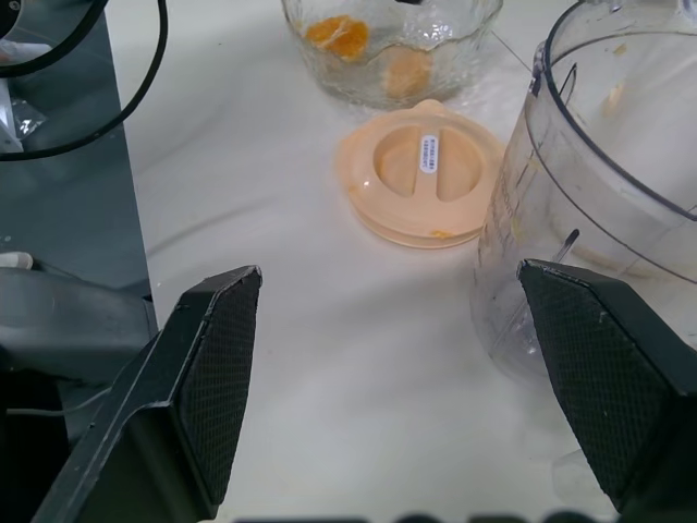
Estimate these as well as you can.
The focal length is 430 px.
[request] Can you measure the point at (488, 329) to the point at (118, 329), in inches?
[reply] They're about 13.6 inches apart.
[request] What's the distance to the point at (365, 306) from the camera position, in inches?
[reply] It's roughly 11.1 inches from the lens.
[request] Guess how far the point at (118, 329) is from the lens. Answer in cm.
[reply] I'd estimate 41.7 centimeters.
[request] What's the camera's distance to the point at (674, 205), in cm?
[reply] That's 9.7 centimeters.
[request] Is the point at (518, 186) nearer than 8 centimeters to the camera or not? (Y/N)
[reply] N
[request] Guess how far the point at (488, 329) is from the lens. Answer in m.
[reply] Roughly 0.266 meters from the viewpoint.
